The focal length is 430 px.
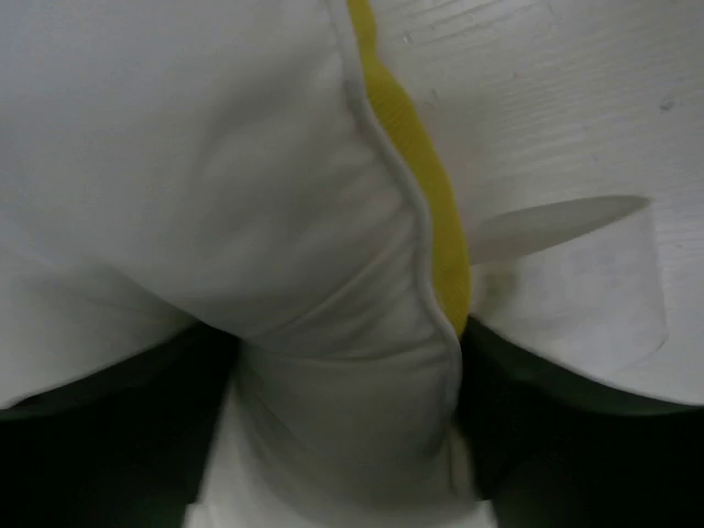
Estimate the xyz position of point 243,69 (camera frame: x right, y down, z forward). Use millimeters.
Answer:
(-29, -53, 113)

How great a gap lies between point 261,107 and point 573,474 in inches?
4.22

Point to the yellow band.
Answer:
(425,187)

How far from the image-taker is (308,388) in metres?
0.130

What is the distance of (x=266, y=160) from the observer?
0.118m

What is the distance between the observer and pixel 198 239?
0.123 metres

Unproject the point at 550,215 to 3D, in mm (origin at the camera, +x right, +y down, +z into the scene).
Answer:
(65, -18, 143)

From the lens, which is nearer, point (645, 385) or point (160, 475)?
point (160, 475)

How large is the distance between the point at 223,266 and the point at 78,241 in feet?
0.177

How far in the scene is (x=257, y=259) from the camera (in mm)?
122

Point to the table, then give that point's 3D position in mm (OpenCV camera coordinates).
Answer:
(551,66), at (58, -60, 125)

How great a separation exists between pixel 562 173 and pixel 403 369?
0.080 metres

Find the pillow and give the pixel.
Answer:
(219, 165)

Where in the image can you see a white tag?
[561, 226]

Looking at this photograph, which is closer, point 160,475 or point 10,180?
point 160,475

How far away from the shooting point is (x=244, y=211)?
0.120m

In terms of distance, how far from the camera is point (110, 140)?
12.4cm

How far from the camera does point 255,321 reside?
126 mm

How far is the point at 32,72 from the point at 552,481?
0.534 feet

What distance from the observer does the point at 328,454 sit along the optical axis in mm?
130
